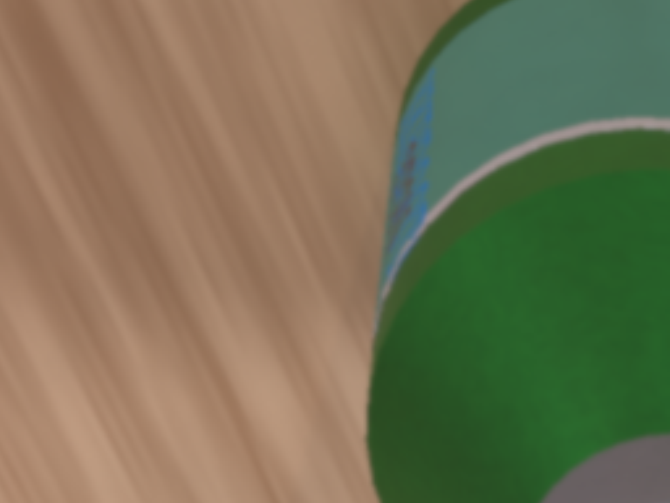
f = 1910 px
Does the point at 187,142 appear closer to the camera than the bottle @ 634,362 in this picture?
nope

please estimate depth for the point at 598,158
Answer in millimeters. Tell me briefly.
It's roughly 205 mm from the lens.

Has the point at 386,375 got more than 400 mm of space between it and the camera?
nope

Find the depth of the point at 386,423. Answer in millimeters. Tell me briefly.
Maybe 209 mm.

What is the true 3D distance from the bottle @ 634,362 to the point at 386,423, in millimeters? Tell me briefly.
Estimated: 34 mm.

